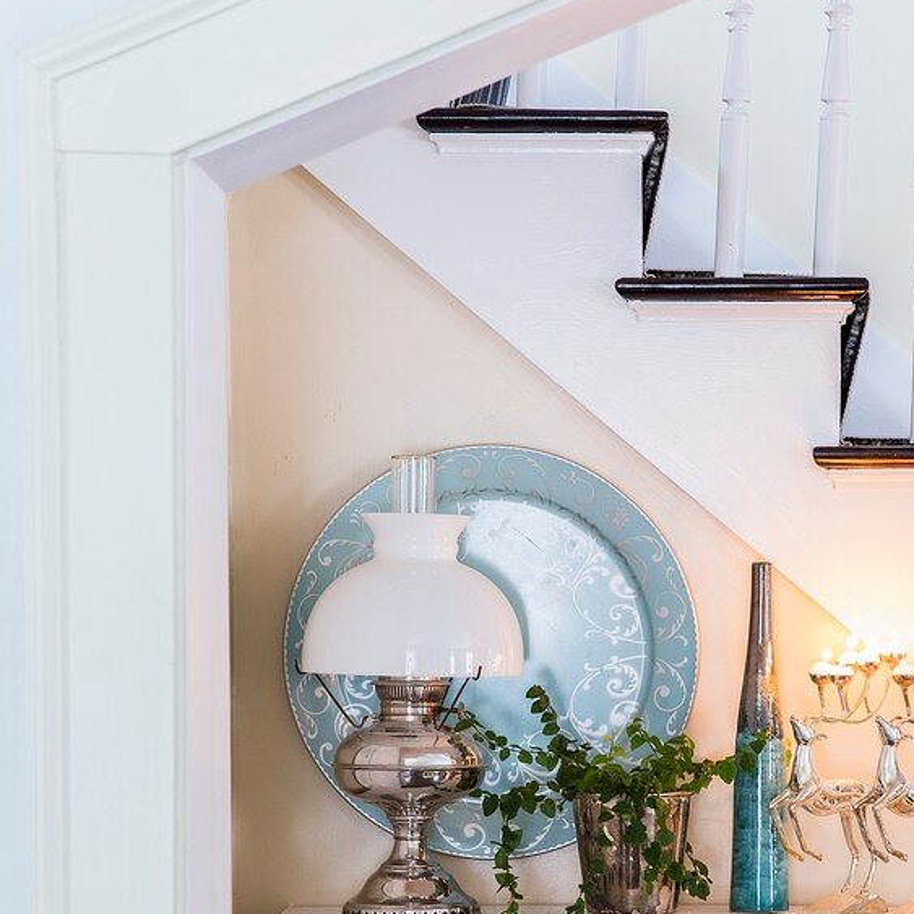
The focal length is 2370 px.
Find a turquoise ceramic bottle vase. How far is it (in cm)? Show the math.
Position in the image: (767, 773)
Edge pixels: (757, 909), (763, 562)
Size in the image = sqrt((763 - 757)**2 + (909 - 562)**2) = 347 px
Physical size ~ 39.4 cm
Depth = focal length * physical size / size in the image = 2370 * 39.4 / 347 = 269.1 cm
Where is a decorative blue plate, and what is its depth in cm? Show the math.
Position in the image: (560, 609)
Edge pixels: (288, 690), (677, 570)
Size in the image = sqrt((677 - 288)**2 + (690 - 570)**2) = 407 px
Physical size ~ 47.7 cm
Depth = focal length * physical size / size in the image = 2370 * 47.7 / 407 = 277.8 cm
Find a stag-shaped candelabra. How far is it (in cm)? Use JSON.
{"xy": [890, 789], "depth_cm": 260.6}
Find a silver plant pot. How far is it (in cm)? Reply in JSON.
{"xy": [625, 859], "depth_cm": 259.2}
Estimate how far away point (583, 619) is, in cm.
276.4
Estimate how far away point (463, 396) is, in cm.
278.7
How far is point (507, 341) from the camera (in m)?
2.767
